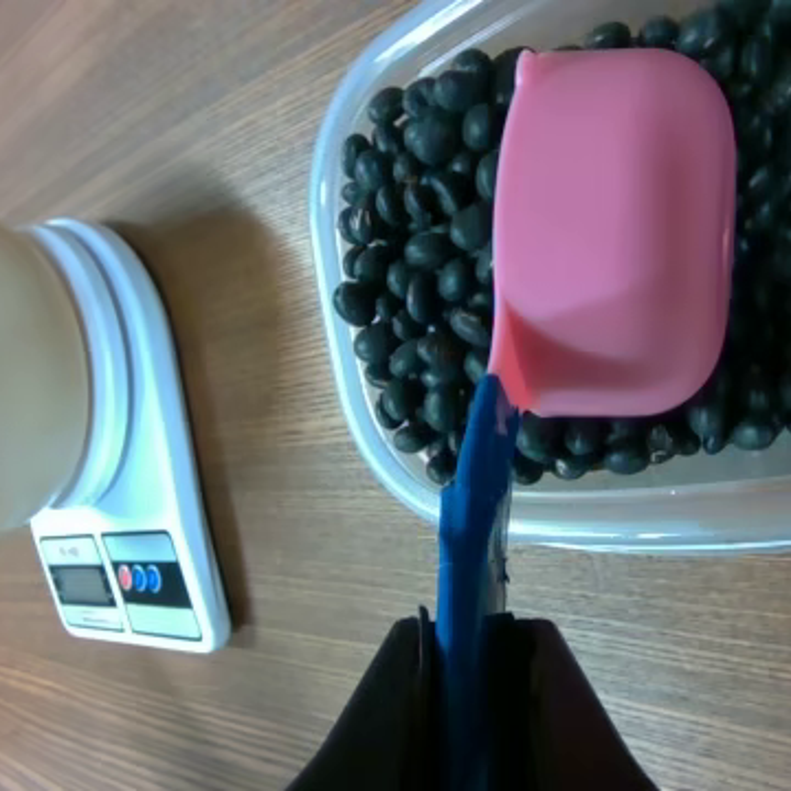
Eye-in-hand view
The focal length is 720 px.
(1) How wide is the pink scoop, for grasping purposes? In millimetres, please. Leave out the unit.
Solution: 41
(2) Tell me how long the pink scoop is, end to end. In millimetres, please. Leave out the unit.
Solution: 64
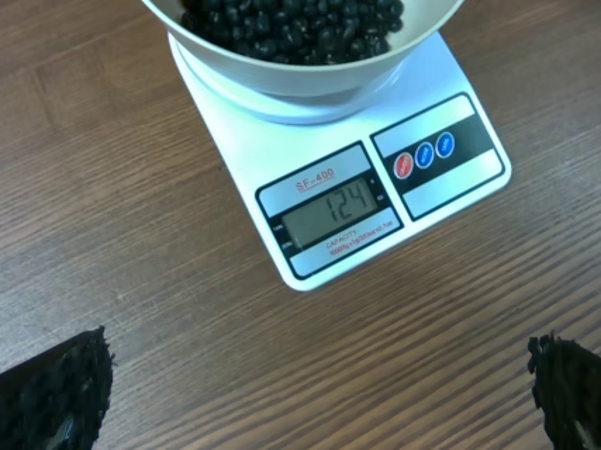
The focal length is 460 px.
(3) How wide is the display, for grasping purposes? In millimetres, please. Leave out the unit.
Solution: 20
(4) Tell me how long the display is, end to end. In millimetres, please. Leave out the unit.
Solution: 49
